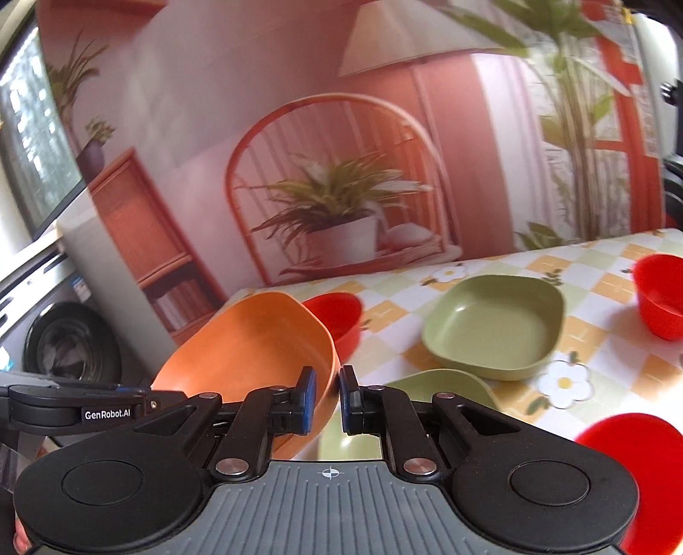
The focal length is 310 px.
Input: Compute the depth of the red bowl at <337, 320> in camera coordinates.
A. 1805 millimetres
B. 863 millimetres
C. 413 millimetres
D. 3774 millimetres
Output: C
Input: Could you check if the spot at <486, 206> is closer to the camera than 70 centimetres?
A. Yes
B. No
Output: A
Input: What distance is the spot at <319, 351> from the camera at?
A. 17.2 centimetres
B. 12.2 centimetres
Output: A
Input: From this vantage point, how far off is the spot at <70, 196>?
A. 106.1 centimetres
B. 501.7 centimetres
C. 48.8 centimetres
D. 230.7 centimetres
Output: A
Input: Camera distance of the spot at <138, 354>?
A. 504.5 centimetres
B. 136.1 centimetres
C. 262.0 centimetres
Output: B
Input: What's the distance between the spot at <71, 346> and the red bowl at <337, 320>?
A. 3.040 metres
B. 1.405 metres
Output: B
